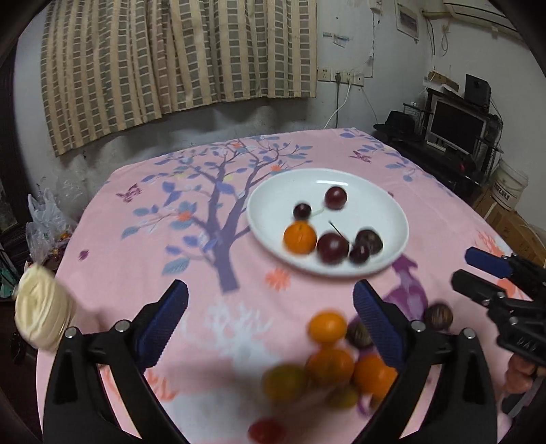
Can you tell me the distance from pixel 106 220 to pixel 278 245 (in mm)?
353

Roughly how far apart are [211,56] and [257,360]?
1.02 metres

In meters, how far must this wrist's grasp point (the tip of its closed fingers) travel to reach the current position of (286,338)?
0.11

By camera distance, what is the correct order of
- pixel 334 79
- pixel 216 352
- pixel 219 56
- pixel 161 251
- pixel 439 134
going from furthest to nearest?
pixel 439 134 → pixel 334 79 → pixel 219 56 → pixel 161 251 → pixel 216 352

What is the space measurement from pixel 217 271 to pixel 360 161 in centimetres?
46.2

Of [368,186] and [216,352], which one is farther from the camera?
[368,186]

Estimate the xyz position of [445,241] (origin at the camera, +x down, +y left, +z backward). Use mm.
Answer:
(30, -315, -279)

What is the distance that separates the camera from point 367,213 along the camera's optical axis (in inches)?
13.44

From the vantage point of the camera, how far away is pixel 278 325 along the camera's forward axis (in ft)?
0.68

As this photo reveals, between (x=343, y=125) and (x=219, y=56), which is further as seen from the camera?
(x=343, y=125)

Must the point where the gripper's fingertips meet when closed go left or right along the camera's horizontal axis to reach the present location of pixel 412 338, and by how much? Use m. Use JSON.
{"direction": "right", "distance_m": 0.054}

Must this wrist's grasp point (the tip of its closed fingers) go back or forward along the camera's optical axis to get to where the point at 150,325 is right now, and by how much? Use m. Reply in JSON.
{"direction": "back", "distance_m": 0.064}

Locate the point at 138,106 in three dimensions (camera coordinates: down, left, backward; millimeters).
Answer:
(-512, 574, -671)

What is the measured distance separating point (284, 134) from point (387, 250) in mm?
519

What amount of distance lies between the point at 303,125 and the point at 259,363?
1.18 m

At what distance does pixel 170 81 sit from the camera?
0.68m

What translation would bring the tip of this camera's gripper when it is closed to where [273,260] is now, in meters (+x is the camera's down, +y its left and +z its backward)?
(0.012, -0.005, -0.144)

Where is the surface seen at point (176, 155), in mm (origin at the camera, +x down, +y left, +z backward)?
(-208, 278, -560)

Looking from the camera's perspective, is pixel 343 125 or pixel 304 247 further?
pixel 343 125

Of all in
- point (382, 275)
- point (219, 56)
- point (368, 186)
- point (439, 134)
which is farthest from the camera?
point (439, 134)

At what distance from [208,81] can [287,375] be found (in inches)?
38.78

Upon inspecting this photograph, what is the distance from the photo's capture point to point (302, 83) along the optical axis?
2.767ft

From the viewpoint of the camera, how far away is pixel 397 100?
109.8cm

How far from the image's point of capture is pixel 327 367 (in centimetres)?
14.7

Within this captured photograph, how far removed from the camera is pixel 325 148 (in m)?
0.56

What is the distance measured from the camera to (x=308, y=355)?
0.18 m

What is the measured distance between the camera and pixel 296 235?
0.26 metres
